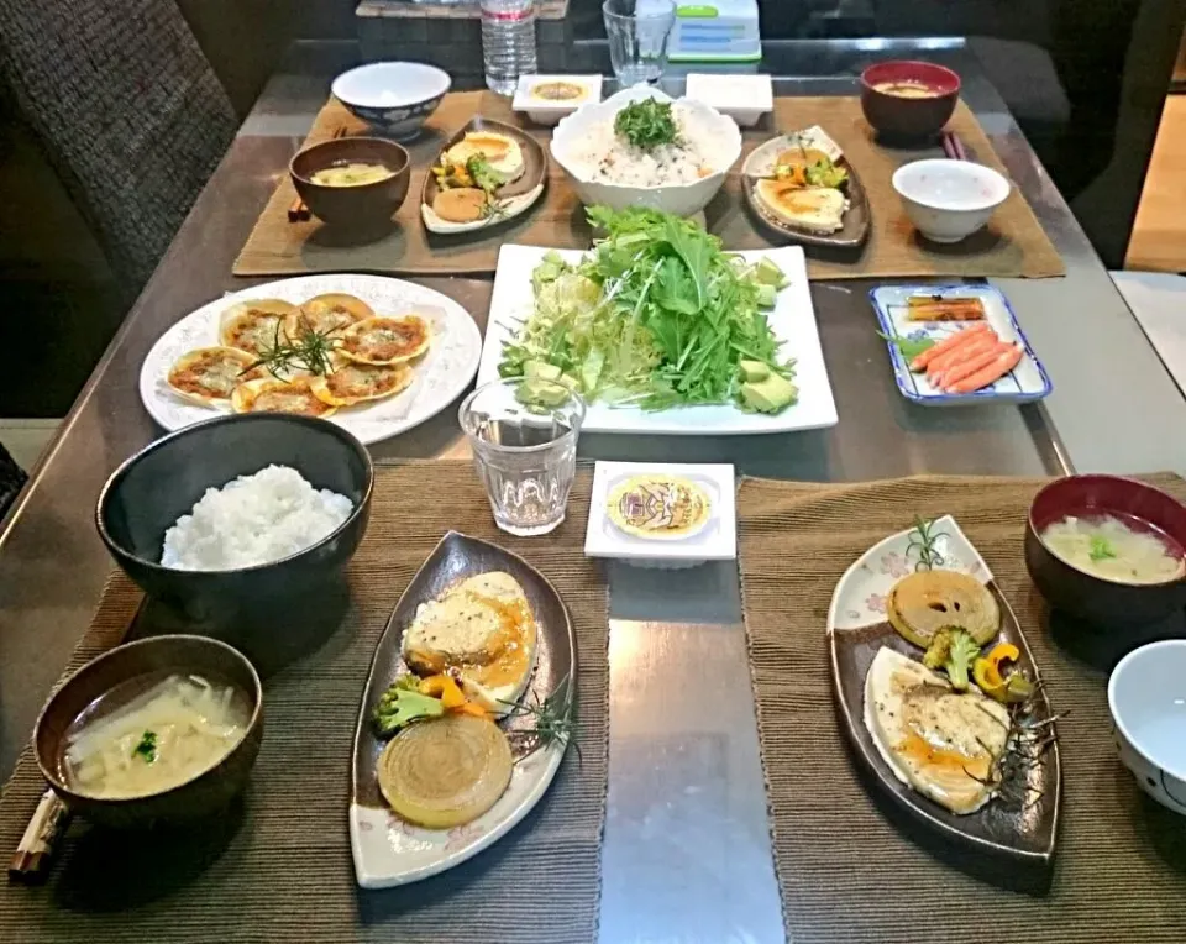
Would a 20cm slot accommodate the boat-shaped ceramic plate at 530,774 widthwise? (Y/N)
Y
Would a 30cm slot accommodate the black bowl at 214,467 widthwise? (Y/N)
Y
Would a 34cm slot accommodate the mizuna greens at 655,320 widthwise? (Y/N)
Y
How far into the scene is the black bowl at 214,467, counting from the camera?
111.1cm
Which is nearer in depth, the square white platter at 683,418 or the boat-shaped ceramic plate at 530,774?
the boat-shaped ceramic plate
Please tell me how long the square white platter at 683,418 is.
26.0cm
